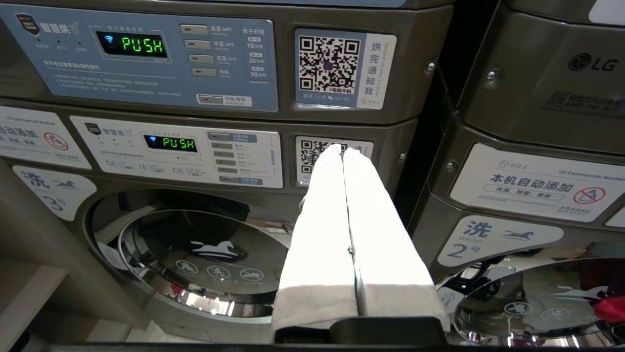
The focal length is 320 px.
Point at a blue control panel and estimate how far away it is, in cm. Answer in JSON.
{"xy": [141, 59], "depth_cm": 34.8}
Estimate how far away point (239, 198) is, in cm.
51.4
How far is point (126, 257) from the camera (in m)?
0.738
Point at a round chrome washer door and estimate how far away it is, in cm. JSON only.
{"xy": [205, 253], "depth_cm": 70.1}
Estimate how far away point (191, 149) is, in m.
0.442
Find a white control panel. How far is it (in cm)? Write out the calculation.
Pixel: (181, 151)
Edges: (86, 145), (281, 160)
Size in the image = √((281 − 86)² + (160 − 145)²) = 196 px
Actual size ≈ 28.5 cm
Depth = focal length × actual size ÷ size in the image = 320 × 28.5 ÷ 196 = 46.5 cm
